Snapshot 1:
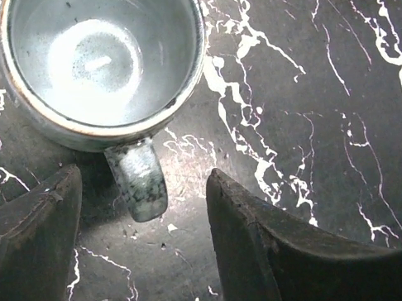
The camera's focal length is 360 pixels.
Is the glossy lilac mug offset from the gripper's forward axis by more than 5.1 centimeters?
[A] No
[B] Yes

A

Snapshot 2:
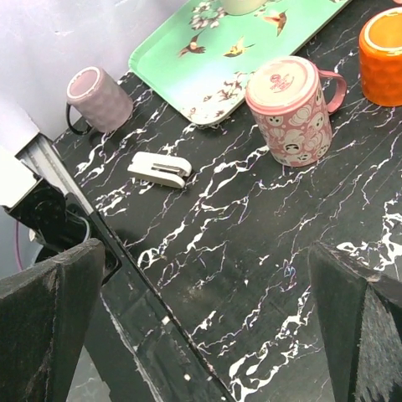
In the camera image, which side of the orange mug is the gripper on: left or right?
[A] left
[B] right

A

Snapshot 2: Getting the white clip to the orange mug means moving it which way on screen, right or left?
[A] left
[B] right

B

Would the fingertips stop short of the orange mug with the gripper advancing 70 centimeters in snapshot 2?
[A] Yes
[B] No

B

